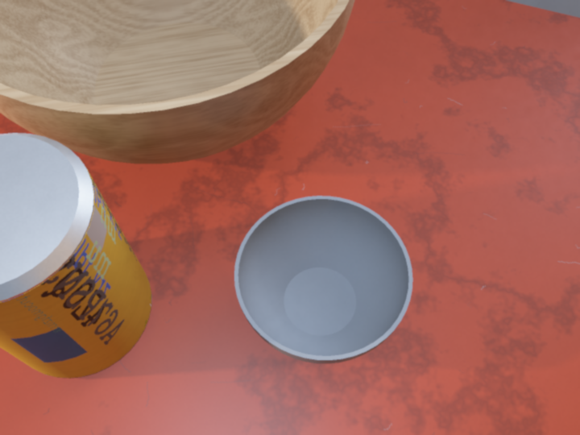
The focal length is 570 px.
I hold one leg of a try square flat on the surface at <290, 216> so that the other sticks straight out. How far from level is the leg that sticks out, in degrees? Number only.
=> 13
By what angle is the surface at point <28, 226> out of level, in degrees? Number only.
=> 0
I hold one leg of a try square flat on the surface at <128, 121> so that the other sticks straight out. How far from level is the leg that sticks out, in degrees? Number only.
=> 3
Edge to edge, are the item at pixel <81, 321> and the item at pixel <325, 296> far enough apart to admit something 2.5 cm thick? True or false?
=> True
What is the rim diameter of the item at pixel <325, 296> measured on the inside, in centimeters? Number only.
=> 8.1
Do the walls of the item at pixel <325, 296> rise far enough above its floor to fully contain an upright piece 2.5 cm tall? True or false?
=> True
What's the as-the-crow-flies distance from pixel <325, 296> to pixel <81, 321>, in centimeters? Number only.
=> 12.6
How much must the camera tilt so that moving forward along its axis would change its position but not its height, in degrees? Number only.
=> 61
